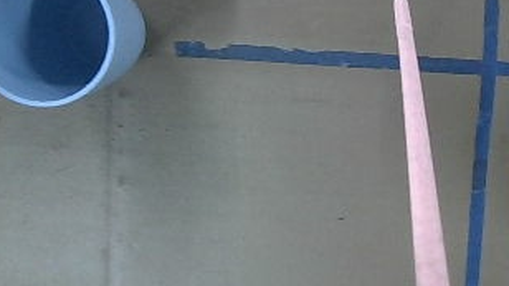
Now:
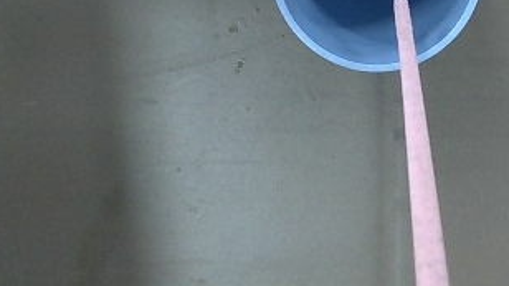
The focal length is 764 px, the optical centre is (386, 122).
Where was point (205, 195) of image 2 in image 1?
out of view
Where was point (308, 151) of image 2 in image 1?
[49, 191]
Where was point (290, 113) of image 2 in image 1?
[36, 159]
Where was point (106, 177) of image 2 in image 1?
out of view
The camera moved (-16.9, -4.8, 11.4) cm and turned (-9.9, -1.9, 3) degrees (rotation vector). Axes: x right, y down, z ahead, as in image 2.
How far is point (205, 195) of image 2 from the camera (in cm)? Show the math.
Same point in image 1: out of view, so can't triangulate
Depth by eye ≈ 42.2 cm
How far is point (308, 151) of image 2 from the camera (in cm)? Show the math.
Same point in image 1: (49, 191)
Lens distortion: small
Without the rotation = (49, 191) rotated by (9.9, 1.9, -3) degrees = (80, 75)
Shift in x = 80 - 308 = -228 px
Pixels from centre = 80 - 386 = -306 px
Depth = (focal length · move right - pixels from centre · move ahead) / shift = (764 · (-16.9) - (-306) · 11.4) / (-228) = (-12911.6 - (-3488.4)) / (-228) = -9423.2 / (-228) = 41.3 cm
